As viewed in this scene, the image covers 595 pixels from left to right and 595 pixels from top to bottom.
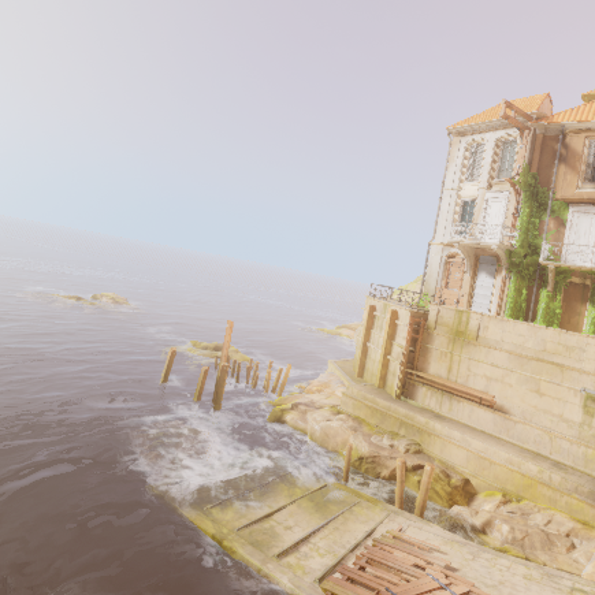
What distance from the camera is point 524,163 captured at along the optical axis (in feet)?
86.7

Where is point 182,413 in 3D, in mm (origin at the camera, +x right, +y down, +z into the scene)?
(-7062, 6941, 27503)

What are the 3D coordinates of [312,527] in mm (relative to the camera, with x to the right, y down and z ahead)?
(501, 8131, 16836)

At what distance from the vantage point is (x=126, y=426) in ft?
79.3

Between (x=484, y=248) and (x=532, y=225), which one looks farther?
(x=484, y=248)

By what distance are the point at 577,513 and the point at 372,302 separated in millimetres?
16700

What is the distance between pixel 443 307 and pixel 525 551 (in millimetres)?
11473

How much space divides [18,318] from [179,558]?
37.3 m

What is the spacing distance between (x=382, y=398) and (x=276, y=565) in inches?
486

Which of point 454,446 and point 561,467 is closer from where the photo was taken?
point 561,467

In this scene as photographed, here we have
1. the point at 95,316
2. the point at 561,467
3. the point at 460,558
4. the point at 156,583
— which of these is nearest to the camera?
the point at 156,583

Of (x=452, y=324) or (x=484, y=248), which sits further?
(x=484, y=248)

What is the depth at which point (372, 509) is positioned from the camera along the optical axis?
18.8 m

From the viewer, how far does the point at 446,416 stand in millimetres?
23950

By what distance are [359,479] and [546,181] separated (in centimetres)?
2000

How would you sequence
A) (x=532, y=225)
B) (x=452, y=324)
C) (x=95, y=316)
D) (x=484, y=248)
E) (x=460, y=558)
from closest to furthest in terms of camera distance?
(x=460, y=558)
(x=452, y=324)
(x=532, y=225)
(x=484, y=248)
(x=95, y=316)

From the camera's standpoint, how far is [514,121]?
25.1 meters

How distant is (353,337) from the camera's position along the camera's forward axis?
6886 centimetres

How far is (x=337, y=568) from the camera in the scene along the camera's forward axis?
14772mm

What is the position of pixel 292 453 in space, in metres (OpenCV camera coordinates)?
(-0.34, 8.20, 24.62)

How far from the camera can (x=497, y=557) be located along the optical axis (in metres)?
16.2

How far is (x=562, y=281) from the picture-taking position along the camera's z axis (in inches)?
991

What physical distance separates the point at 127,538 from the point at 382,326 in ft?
62.2
